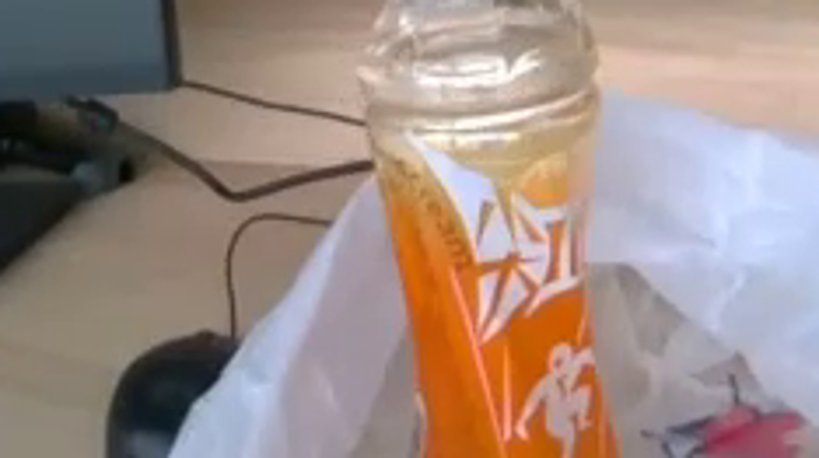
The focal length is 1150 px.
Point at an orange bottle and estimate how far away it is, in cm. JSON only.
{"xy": [477, 61], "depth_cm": 30.4}
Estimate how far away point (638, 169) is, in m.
0.474
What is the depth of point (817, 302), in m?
0.438
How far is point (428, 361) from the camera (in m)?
0.354
